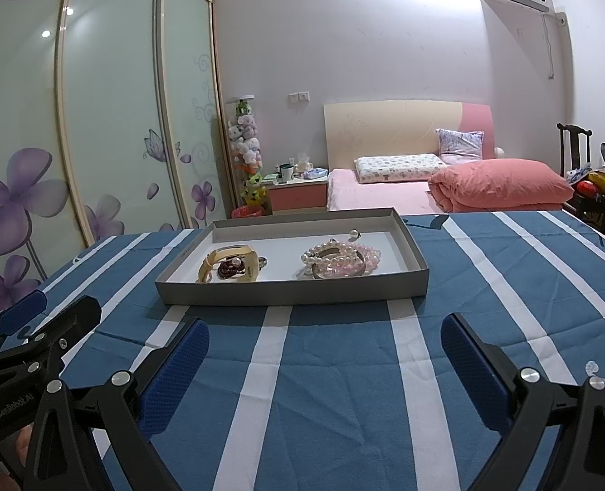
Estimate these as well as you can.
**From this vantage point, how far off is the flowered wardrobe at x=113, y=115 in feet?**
3.3

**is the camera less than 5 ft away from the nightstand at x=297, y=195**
No.

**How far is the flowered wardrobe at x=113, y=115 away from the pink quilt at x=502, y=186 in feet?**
6.0

